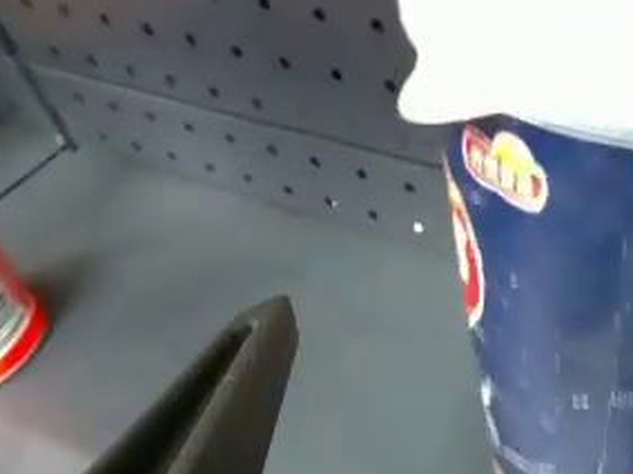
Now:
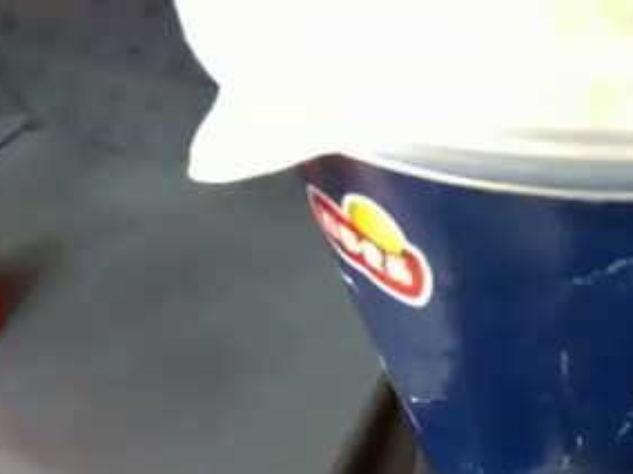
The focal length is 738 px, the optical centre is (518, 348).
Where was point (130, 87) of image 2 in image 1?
[167, 111]
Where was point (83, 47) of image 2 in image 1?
[125, 74]
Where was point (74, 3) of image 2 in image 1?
[120, 35]
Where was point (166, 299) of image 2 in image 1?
[200, 305]
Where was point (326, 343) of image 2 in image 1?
[349, 345]
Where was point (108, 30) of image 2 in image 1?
[149, 59]
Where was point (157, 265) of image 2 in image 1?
[191, 274]
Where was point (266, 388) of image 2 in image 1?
[295, 385]
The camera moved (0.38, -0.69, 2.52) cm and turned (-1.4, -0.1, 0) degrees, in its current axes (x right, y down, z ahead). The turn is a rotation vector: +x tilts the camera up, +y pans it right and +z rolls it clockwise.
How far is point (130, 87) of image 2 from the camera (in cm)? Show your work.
Match in image 1: (167, 111)
Lens distortion: small
Corrected for the turn = (167, 111) rotated by (1.4, 0.1, 0) degrees = (166, 91)
Disparity in x = 166 - 130 = 36 px
Pixels from centre = 166 - 518 = -352 px
Depth = (focal length * move right - pixels from centre * move ahead) / disparity = (738 * 0.38 - (-352) * 2.52) / 36 = (280.44 - (-887.04)) / 36 = 1167.48 / 36 = 32.4 cm
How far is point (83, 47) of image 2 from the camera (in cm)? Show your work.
Match in image 1: (125, 74)
Lens distortion: small
Corrected for the turn = (125, 74) rotated by (1.4, 0.1, 0) degrees = (123, 54)
Disparity in x = 123 - 83 = 40 px
Pixels from centre = 123 - 518 = -395 px
Depth = (focal length * move right - pixels from centre * move ahead) / disparity = (738 * 0.38 - (-395) * 2.52) / 40 = (280.44 - (-995.4)) / 40 = 1275.84 / 40 = 31.9 cm
